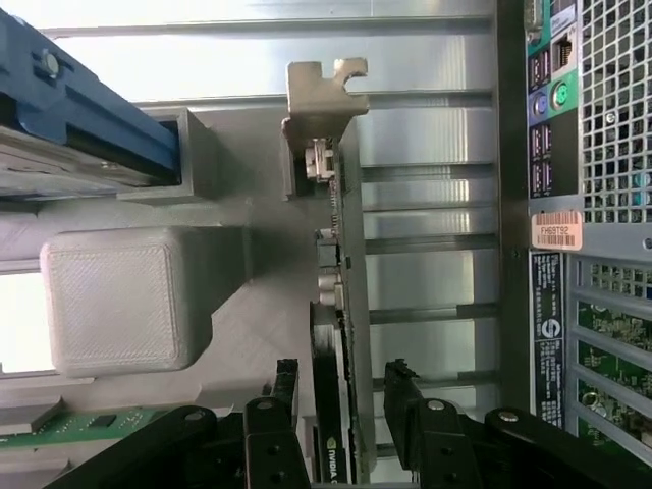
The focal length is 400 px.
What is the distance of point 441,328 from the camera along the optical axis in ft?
0.751

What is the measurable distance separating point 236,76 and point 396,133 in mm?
92

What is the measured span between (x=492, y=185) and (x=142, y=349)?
0.203 meters

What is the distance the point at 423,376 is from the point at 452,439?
14.9 centimetres

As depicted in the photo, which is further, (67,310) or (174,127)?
(174,127)

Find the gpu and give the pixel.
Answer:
[351,256]

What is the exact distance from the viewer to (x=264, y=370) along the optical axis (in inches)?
8.60

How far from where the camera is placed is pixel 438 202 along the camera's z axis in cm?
22.5

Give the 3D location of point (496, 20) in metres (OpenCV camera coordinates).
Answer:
(0.087, -0.116, 0.202)

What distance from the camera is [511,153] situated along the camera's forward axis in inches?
8.16

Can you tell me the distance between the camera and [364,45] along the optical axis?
0.217 m

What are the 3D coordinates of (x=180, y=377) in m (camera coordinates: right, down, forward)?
(-0.078, 0.069, 0.216)

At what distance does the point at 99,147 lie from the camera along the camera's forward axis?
113 millimetres

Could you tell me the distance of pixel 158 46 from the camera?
8.40 inches

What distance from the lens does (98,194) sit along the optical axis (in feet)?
0.634

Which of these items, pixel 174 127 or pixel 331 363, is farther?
pixel 174 127

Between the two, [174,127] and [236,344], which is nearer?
[174,127]

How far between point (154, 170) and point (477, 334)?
188 mm
